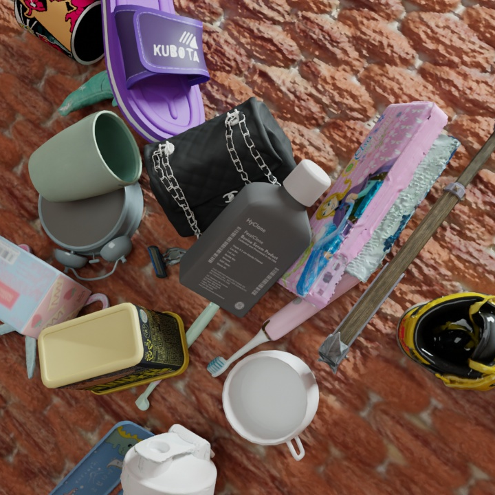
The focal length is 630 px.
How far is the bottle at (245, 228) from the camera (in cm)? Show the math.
Endpoints: (319, 166), (203, 297)
Real size ≈ 17.6 cm
Apparent size = √((319 − 203)² + (297 − 166)²) = 175 px
Depth = focal length × real size / apparent size = 630 × 17.6 / 175 = 63.4 cm
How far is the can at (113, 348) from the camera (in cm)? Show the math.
Endpoints: (39, 367), (185, 331)
Real size ≈ 16.3 cm
Apparent size = √((185 − 39)² + (367 − 331)²) = 150 px
Depth = focal length × real size / apparent size = 630 × 16.3 / 150 = 68.5 cm
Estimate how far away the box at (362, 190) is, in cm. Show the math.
Endpoints: (428, 102), (293, 294)
Real size ≈ 24.2 cm
Apparent size = √((428 − 293)² + (294 − 102)²) = 235 px
Depth = focal length × real size / apparent size = 630 × 24.2 / 235 = 64.9 cm
